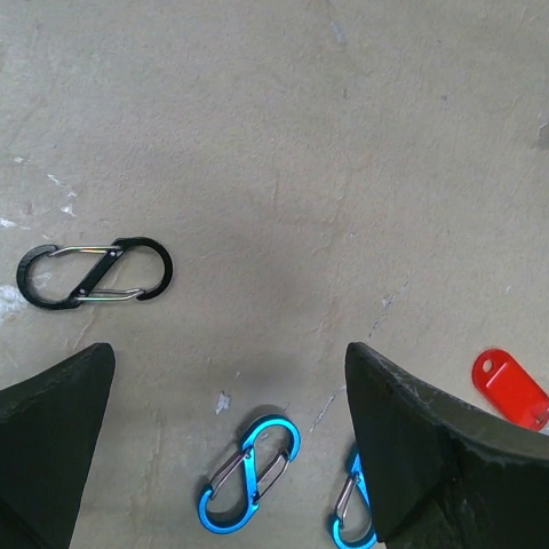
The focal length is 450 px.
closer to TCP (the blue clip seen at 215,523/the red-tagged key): the blue clip
